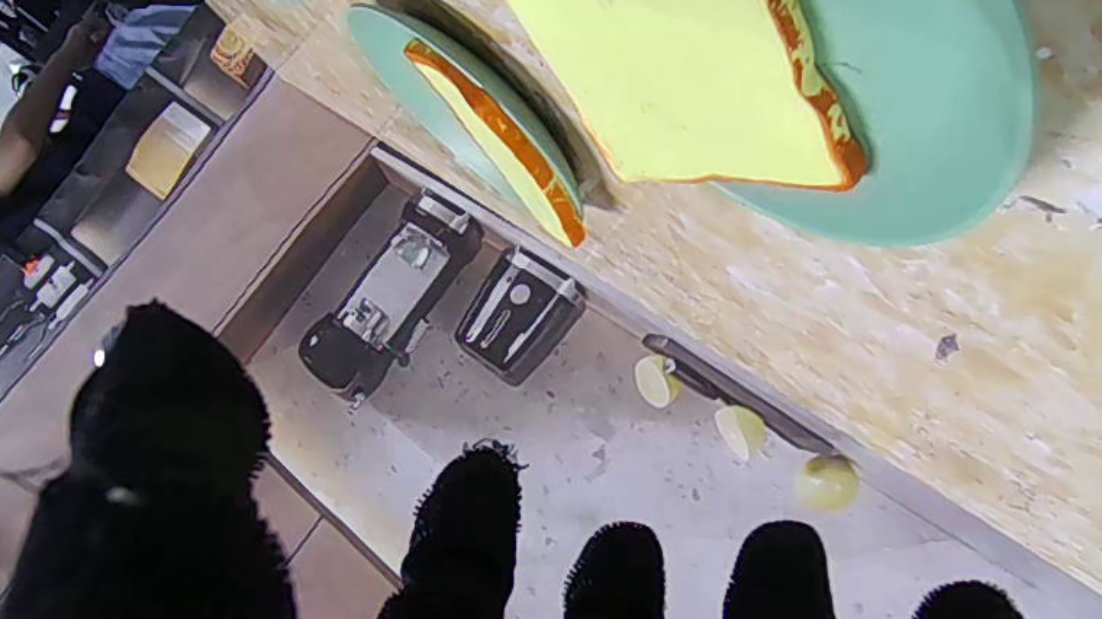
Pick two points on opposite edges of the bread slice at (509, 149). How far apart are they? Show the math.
Real span: about 13.8 cm
Edges: (424, 42), (582, 240)
Apparent span = sqrt((582 - 424)^2 + (240 - 42)^2) = 253 px
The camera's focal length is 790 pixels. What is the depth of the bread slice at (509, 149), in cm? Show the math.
Distance = focal length * real span / apparent span = 790 * 13.8 / 253 = 43.1 cm
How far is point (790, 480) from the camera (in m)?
0.610
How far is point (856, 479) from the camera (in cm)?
58.9
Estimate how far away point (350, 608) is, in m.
0.708
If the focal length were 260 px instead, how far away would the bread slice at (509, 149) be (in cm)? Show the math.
Distance = focal length * real span / apparent span = 260 * 13.8 / 253 = 14.2 cm
